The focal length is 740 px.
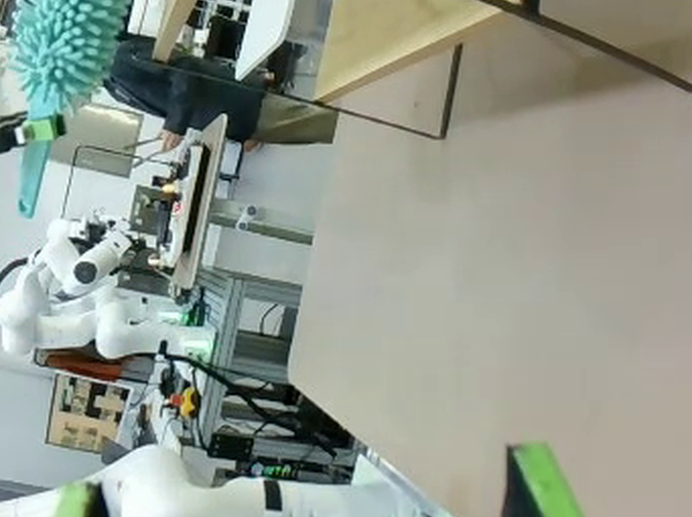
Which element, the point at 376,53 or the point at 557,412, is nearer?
the point at 557,412

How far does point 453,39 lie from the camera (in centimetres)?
49.3

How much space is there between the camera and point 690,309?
1.446 feet

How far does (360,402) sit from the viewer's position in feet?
2.959

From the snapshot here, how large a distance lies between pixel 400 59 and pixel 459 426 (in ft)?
1.124

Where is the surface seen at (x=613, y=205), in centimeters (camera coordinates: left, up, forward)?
(-20.5, 4.0, 53.3)

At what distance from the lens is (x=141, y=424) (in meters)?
3.038

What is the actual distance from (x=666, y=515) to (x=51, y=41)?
62.3 centimetres

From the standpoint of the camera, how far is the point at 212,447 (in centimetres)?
241.9

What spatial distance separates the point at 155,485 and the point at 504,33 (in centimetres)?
69.6

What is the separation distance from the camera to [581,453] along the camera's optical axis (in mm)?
510

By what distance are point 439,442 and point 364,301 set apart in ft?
0.954

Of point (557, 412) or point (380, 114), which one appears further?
point (380, 114)

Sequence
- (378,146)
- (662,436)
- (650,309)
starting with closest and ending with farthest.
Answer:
(662,436), (650,309), (378,146)

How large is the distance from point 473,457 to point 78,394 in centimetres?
291.7

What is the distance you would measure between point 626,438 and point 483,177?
1.096 ft

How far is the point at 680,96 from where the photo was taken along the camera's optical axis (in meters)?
0.479

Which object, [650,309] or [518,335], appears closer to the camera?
[650,309]

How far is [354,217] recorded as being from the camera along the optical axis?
3.432 feet

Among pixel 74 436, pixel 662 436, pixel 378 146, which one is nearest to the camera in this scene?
pixel 662 436

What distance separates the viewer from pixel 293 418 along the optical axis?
2.627 metres

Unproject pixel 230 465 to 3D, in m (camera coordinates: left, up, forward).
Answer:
(0.391, -0.713, 2.428)

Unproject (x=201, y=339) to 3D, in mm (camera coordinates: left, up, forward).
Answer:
(494, -281, 2478)
